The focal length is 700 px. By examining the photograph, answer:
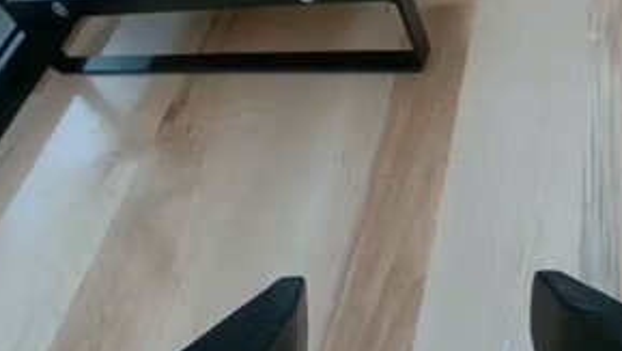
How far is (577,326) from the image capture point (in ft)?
0.281

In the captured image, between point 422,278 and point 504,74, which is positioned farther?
point 504,74

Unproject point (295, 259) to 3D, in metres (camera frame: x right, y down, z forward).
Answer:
(-0.005, 0.028, 0.230)

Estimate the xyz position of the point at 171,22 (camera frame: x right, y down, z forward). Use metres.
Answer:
(-0.069, -0.075, 0.350)

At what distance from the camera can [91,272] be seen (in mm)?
263

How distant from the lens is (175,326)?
0.761 feet

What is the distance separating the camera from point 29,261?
0.919 ft

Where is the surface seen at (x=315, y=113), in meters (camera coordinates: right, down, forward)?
(0.002, -0.024, 0.272)

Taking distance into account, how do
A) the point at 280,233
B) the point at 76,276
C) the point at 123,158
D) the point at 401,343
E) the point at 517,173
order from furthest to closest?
the point at 123,158
the point at 76,276
the point at 280,233
the point at 517,173
the point at 401,343

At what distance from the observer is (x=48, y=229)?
288mm

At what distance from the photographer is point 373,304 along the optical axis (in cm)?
20.8

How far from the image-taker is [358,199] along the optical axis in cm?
23.6

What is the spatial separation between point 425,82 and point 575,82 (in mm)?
55

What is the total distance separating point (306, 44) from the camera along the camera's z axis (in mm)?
299

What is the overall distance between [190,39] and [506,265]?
0.199 metres

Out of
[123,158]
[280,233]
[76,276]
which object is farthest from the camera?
[123,158]

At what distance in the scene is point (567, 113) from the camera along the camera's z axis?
0.226m

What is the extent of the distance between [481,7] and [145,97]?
0.504ft

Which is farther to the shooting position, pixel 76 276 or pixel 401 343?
pixel 76 276

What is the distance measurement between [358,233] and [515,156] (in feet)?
0.187

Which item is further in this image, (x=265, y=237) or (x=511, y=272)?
(x=265, y=237)

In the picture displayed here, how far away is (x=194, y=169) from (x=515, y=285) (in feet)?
0.449

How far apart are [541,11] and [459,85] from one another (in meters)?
0.045
